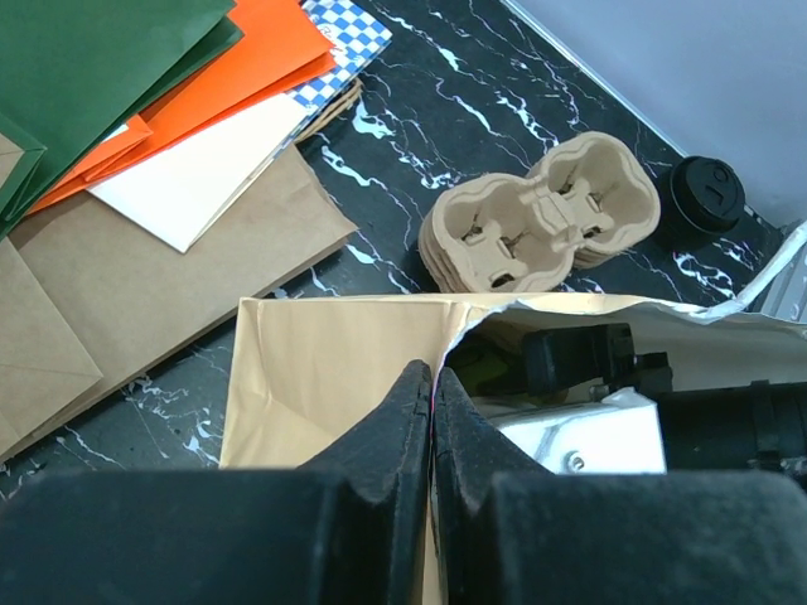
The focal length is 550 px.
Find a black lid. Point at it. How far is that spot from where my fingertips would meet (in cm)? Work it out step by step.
Where the fingertips would meet: pixel (430, 372), depth: about 14.9 cm
Black lid: pixel (706, 185), depth: about 53.3 cm
Ahead = object depth - fingertip depth = 53.3 - 14.9 = 38.4 cm
Right of the fingertips: about 26.5 cm
Down from the fingertips: about -13.8 cm
Total distance = sqrt(ahead^2 + right^2 + down^2) = sqrt(38.4^2 + 26.5^2 + (-13.8)^2) = 48.7 cm
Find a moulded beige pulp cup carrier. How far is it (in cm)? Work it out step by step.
Pixel: (513, 227)
Edge pixels: (519, 176), (562, 280)
Size in pixels = sqrt((562 - 519)^2 + (280 - 176)^2) = 113 px
Real size: about 9.3 cm
Distance = focal length * real size / size in pixels = 550 * 9.3 / 113 = 45.3 cm
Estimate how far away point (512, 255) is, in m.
0.471
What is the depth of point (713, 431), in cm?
18.4
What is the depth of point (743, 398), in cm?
18.3
